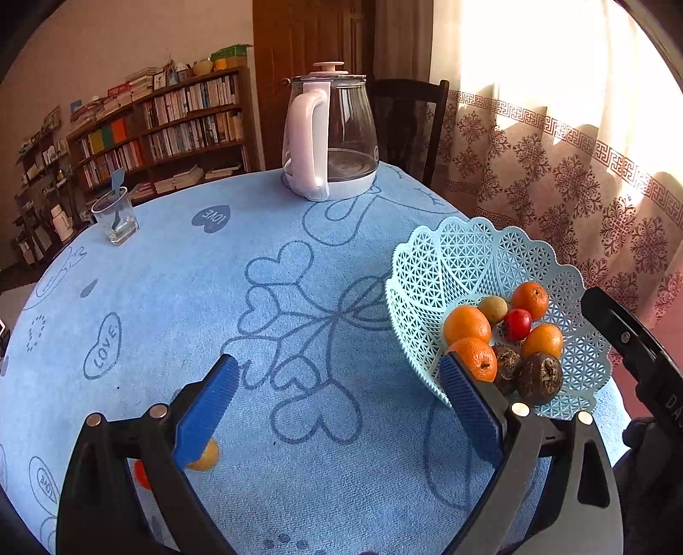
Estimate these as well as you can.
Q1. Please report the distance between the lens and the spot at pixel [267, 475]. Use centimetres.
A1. 13.1

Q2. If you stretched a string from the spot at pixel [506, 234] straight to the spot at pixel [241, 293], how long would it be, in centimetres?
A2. 27.9

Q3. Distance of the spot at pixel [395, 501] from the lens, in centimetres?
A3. 11.8

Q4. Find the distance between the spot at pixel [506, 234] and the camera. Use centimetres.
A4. 23.6

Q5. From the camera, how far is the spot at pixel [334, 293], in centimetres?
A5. 24.3

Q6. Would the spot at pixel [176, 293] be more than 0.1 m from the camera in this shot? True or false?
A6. true

